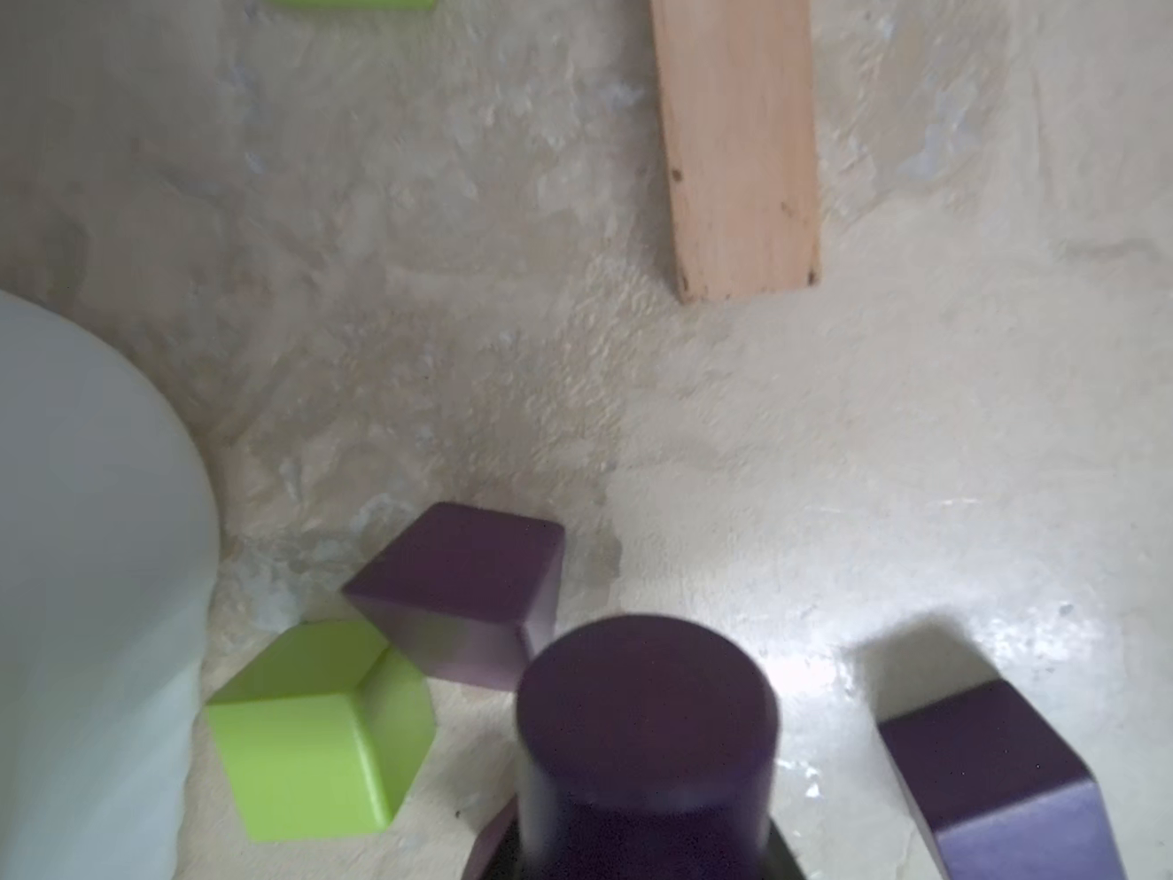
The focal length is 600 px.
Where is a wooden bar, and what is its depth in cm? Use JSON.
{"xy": [739, 138], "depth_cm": 9.5}
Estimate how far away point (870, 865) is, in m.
0.150
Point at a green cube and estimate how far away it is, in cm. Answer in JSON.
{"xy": [321, 728], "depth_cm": 11.0}
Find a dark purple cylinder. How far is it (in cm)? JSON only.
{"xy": [648, 765], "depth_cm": 5.9}
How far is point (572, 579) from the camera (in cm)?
13.3
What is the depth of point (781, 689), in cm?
13.8
